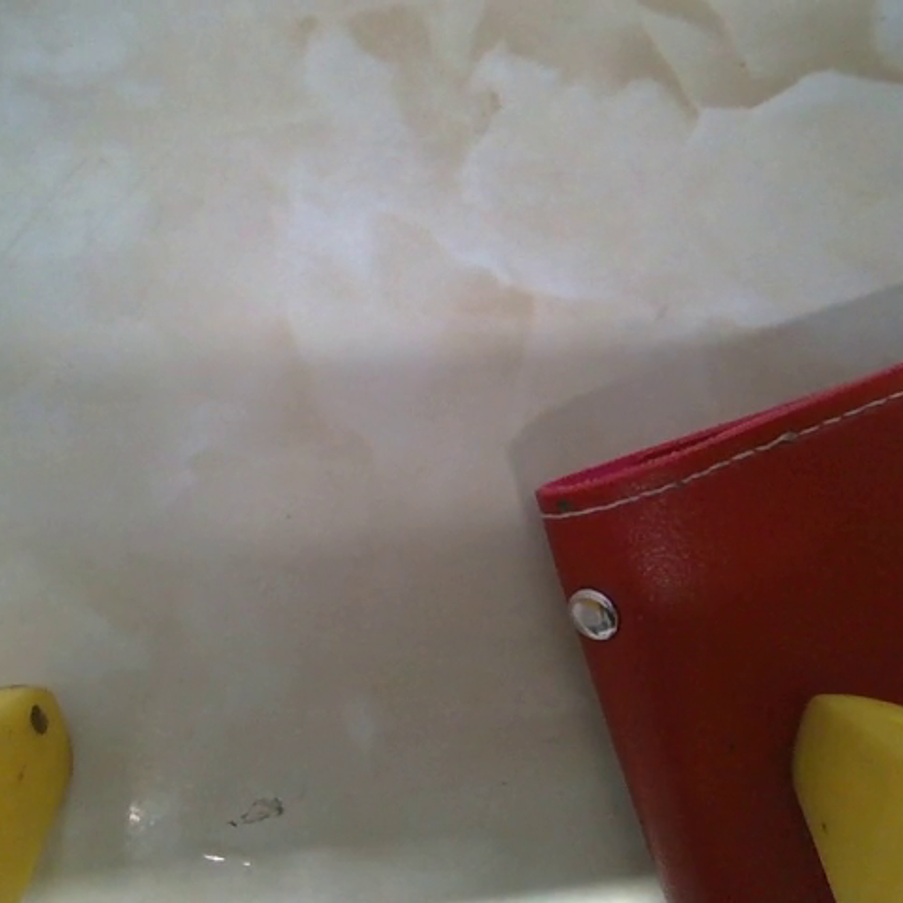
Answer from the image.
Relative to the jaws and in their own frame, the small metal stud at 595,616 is 2 centimeters right, 2 centimeters up and 0 centimeters forward.
